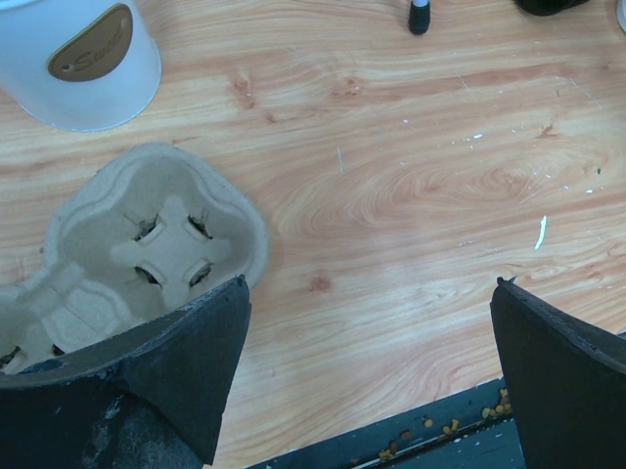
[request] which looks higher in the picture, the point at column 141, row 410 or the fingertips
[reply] the fingertips
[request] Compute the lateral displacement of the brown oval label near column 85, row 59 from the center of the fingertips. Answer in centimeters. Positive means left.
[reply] 16.7
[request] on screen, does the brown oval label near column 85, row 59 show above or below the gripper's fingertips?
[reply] above
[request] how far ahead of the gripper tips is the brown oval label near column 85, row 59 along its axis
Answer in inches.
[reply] 6.0
